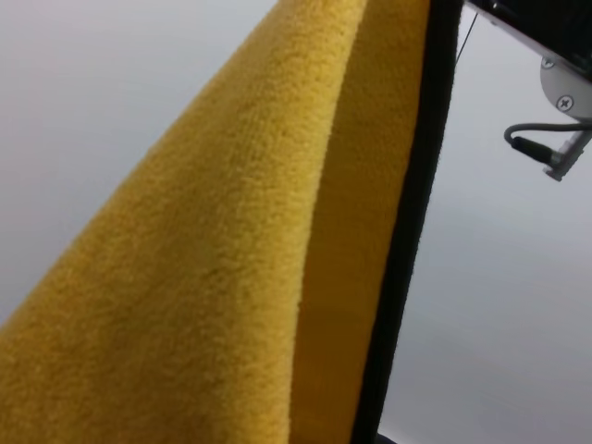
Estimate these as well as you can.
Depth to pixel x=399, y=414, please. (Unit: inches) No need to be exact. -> ~32 inches
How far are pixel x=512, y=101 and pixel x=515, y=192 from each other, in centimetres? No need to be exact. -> ~13 centimetres
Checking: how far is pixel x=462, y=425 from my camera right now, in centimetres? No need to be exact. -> ~77 centimetres
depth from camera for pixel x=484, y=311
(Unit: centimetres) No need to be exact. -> ~78 centimetres
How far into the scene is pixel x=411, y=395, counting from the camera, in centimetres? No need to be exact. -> ~80 centimetres
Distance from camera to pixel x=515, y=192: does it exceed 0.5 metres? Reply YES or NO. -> YES
